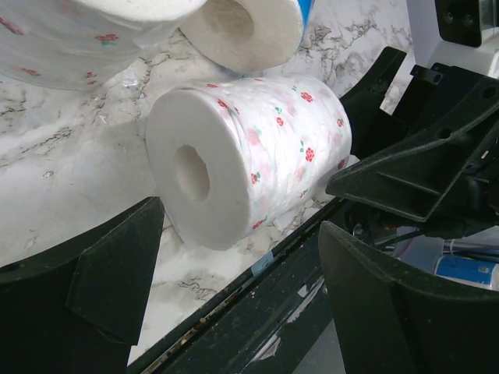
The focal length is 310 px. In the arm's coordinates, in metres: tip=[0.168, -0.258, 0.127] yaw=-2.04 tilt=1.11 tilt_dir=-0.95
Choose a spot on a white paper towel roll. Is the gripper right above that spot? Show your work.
White paper towel roll: at (242, 149)
Where the gripper would land: (142, 220)
Offset right in the image ≈ 0.007 m
Offset up in the image ≈ 0.041 m
Image right, in the arm's axes = (cos(yaw), sin(yaw)) = (cos(-2.04), sin(-2.04)) = (-0.452, -0.892)
Image up, in the arm's axes = (-sin(yaw), cos(yaw)) = (0.892, -0.452)
Move = offset right · image right + offset up · image up = 0.007 · (-0.452, -0.892) + 0.041 · (0.892, -0.452) = (0.033, -0.025) m
Target = tip + move = (0.168, -0.258) + (0.033, -0.025) = (0.201, -0.283) m
Length of the move = √(0.033² + (-0.025)²) = 0.041 m
Lined up (within 0.02 m)? 0.041 ≥ 0.02, so no
